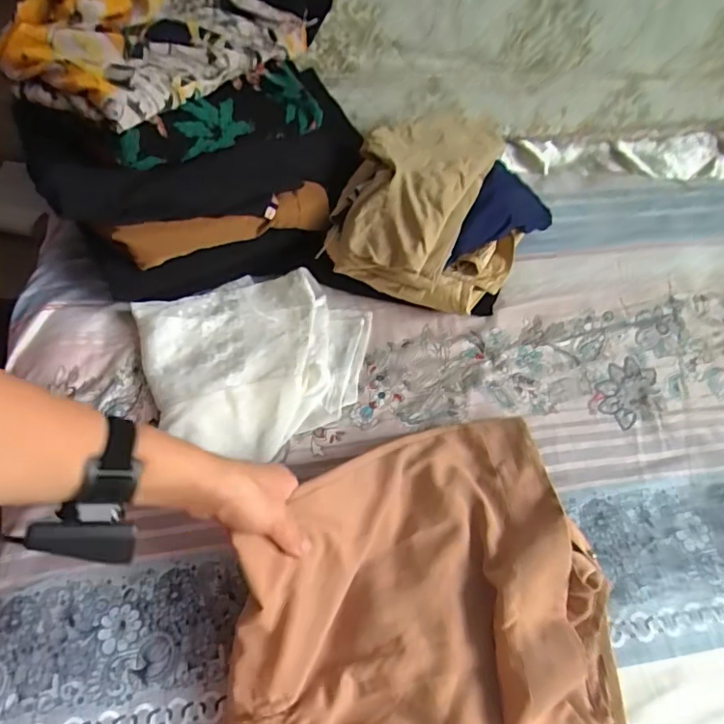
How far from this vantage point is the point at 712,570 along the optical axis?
1.781 feet

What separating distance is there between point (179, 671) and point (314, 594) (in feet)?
0.49

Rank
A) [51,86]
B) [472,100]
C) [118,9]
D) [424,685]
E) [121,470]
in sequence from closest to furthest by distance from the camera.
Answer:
[121,470] → [424,685] → [51,86] → [118,9] → [472,100]

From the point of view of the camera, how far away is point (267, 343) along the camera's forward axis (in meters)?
0.66

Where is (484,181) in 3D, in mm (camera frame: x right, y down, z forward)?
(152, -226, 677)

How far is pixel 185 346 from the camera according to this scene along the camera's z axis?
650mm

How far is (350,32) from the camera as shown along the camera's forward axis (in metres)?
0.73

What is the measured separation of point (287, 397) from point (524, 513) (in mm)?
281

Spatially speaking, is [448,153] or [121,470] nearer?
[121,470]

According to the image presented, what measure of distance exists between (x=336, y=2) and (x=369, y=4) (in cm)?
4.2

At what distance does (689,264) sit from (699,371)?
0.553 ft

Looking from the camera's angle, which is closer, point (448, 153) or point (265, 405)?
point (265, 405)

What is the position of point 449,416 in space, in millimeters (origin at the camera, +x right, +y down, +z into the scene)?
(99, 62, 617)

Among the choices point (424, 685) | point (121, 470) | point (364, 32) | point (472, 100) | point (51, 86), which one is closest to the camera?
point (121, 470)

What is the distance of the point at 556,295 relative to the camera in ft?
2.34

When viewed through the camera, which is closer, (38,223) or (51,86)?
(51,86)

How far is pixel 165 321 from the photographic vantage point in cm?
65.7

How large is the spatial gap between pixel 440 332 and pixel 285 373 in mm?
201

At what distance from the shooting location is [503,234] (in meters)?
0.67

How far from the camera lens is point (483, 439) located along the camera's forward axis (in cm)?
58.8

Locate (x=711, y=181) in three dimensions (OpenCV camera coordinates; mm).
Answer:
(536, -276, 832)

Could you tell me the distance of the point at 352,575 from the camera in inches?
19.43

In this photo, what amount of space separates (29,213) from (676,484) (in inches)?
37.71
